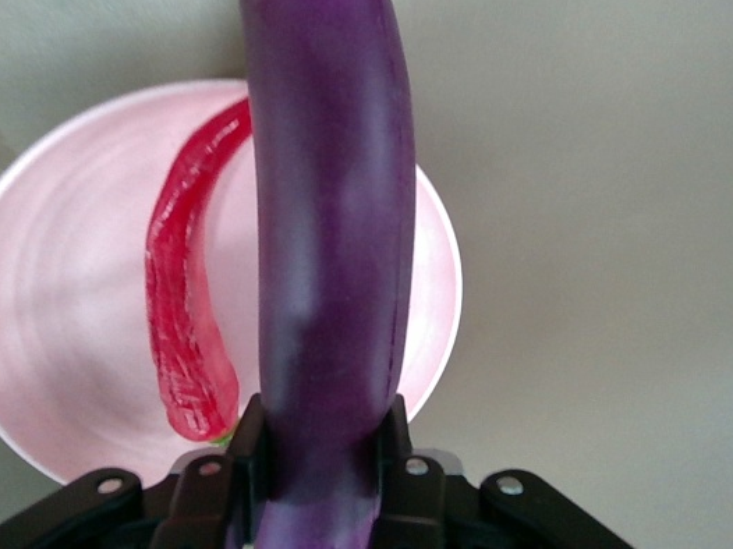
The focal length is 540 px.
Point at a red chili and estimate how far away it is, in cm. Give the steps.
Location: (190, 298)
Edges: (187, 439), (201, 126)
Size in pixels = √((201 − 187)² + (439 − 126)²) = 313 px
Real size ≈ 13.1 cm
Depth = focal length × real size ÷ size in pixels = 540 × 13.1 ÷ 313 = 22.6 cm
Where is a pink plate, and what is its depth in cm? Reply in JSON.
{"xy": [50, 298], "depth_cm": 21.4}
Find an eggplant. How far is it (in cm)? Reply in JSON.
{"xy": [329, 159], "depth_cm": 11.6}
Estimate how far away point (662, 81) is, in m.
0.266
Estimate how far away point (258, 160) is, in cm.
12.8
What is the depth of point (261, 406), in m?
0.153
